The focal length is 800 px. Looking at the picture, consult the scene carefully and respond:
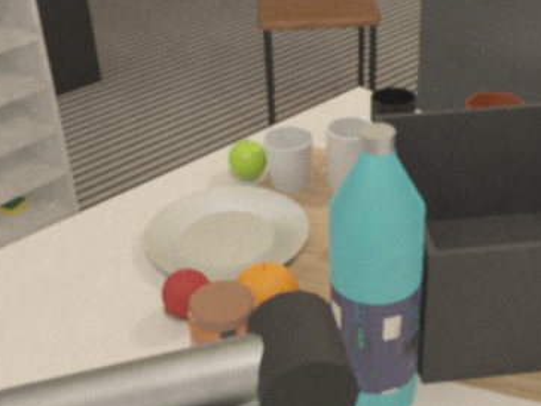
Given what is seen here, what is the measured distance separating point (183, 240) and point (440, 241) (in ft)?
1.134

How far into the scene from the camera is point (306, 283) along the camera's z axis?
1.011 m

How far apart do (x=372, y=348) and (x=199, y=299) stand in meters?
0.190

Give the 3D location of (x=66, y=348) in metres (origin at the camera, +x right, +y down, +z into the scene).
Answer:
(-0.232, 0.166, 0.941)

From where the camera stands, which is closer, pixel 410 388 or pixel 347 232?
pixel 347 232

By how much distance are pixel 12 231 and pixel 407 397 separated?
6.612 ft

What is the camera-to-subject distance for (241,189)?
3.856 feet

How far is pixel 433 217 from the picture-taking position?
1.098 meters

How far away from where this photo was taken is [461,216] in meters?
1.100

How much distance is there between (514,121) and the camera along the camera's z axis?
1023 millimetres

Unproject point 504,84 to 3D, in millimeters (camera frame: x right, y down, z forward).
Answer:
(433, -220, 1453)

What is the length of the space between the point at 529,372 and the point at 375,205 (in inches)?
12.28

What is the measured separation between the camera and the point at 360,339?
0.762 metres

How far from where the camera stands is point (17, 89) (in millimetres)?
2398

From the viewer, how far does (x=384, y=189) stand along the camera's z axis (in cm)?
68.8
